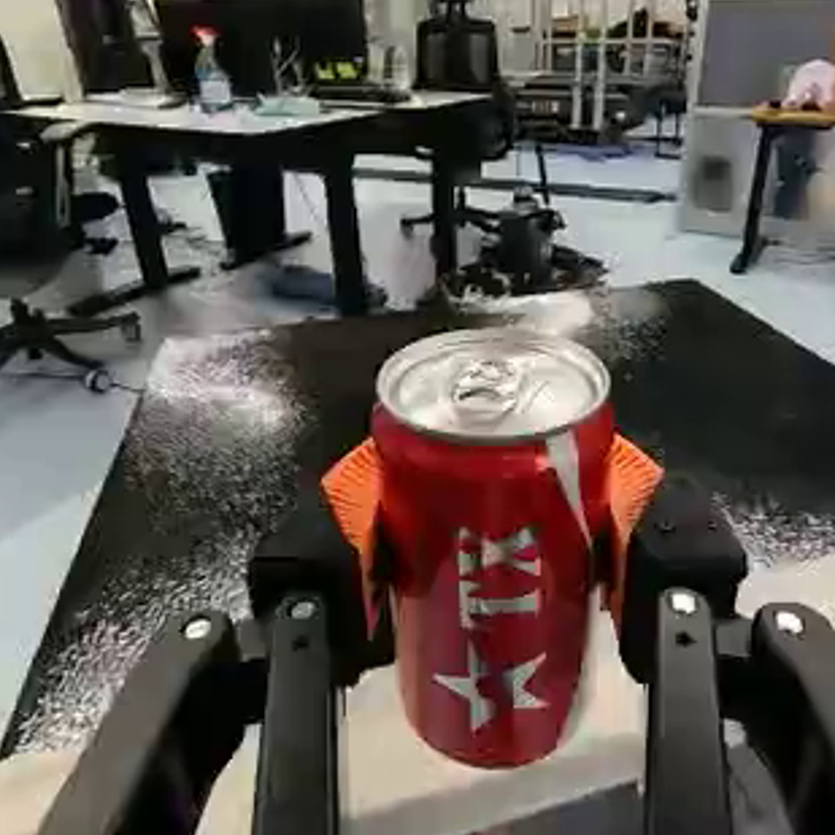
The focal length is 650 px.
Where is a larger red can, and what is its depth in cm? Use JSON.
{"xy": [509, 612], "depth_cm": 15.1}
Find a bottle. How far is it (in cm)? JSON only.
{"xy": [214, 87], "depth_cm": 196.2}
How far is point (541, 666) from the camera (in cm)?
16.1
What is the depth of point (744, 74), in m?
3.046
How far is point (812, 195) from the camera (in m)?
3.255
